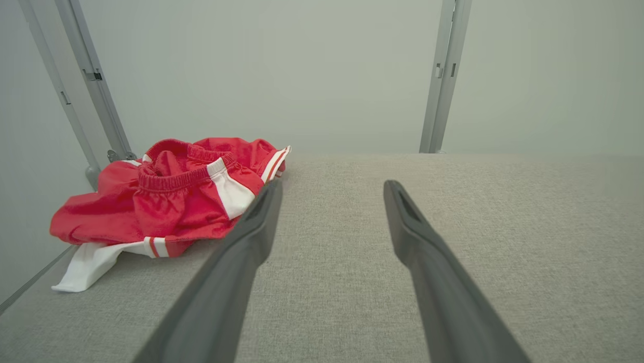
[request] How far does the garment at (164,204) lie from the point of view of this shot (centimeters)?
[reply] 25.3 centimeters
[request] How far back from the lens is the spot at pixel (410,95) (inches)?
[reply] 23.5 inches
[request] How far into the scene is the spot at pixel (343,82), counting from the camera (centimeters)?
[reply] 58.7 centimeters
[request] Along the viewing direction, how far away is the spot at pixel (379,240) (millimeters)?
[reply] 274 millimeters
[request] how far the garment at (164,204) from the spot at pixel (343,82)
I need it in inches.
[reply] 18.4 inches
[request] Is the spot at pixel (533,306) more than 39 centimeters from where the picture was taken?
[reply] No
